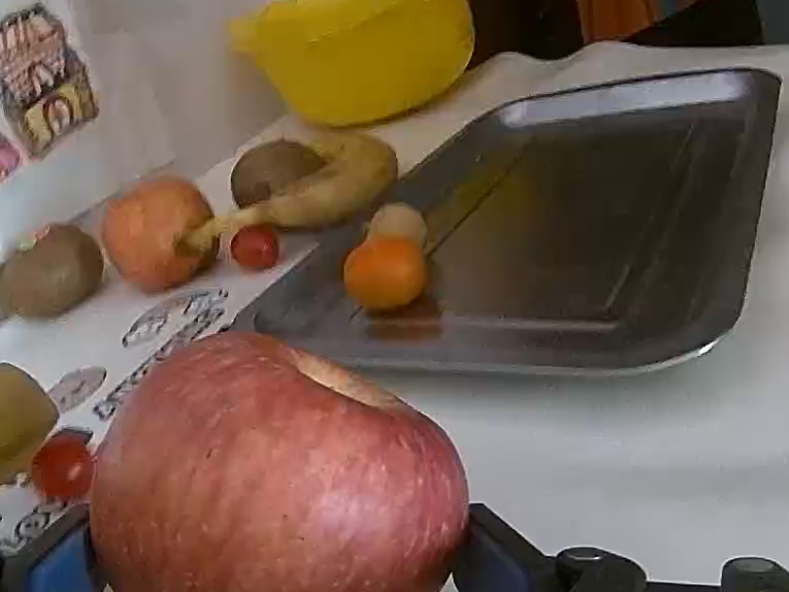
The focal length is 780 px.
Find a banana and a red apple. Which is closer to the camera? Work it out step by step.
Banana: at (361, 168), depth: about 40.5 cm
Red apple: at (274, 507), depth: about 10.4 cm
Depths: 10.4 < 40.5
Closer: red apple
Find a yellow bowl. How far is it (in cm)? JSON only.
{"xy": [366, 42], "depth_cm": 51.4}
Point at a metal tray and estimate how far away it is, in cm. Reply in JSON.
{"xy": [590, 220], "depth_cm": 32.0}
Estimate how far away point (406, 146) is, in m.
0.513
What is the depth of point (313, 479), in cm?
10.5
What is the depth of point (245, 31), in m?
0.620
